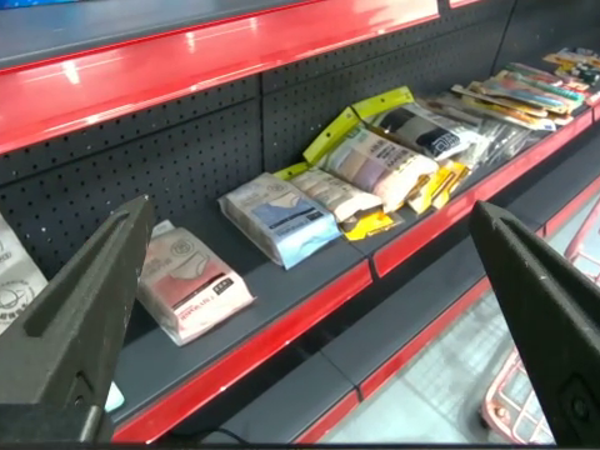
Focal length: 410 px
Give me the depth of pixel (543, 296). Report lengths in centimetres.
~10.5 cm
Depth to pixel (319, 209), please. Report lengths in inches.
~28.2 in
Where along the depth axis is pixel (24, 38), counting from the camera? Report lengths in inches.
~9.7 in
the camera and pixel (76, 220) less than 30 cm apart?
no
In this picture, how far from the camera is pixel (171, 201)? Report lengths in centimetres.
~75.8 cm
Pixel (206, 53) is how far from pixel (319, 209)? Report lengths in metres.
~0.446 m
